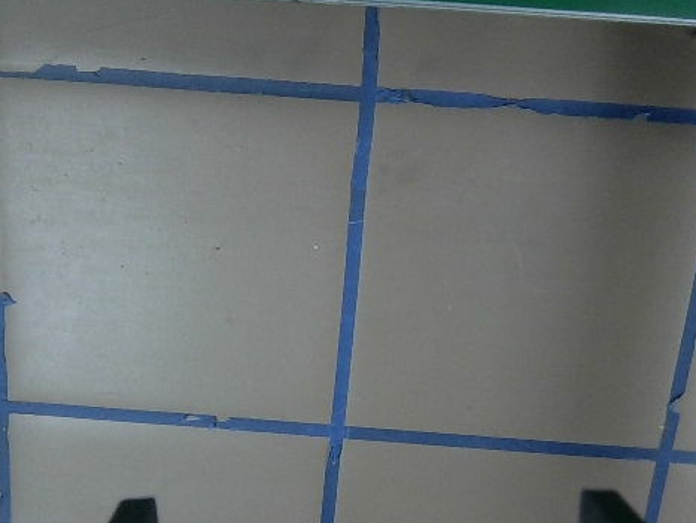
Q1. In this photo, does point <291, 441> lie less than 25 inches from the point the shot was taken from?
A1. yep

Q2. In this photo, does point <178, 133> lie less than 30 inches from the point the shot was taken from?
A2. yep

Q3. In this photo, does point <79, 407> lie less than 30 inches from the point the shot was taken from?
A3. yep

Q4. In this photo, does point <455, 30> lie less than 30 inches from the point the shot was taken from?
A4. yep

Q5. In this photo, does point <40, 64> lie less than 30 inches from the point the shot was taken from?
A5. yep

